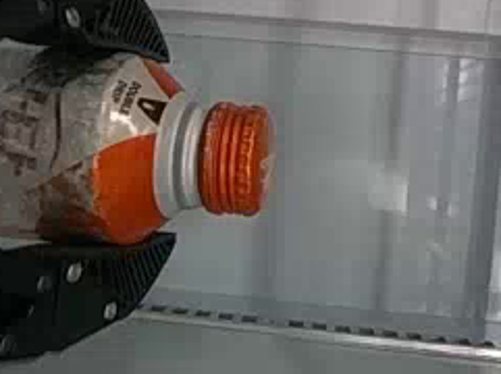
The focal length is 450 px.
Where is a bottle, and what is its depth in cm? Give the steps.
Pixel: (175, 154)
Opposite edges: (98, 237), (112, 57)
Apparent size = sqrt((112 - 98)**2 + (237 - 57)**2) = 181 px
True size ~ 5.6 cm
Depth = focal length * true size / apparent size = 450 * 5.6 / 181 = 13.9 cm
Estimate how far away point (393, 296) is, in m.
0.304
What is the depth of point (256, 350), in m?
0.247
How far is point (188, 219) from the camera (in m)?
0.306
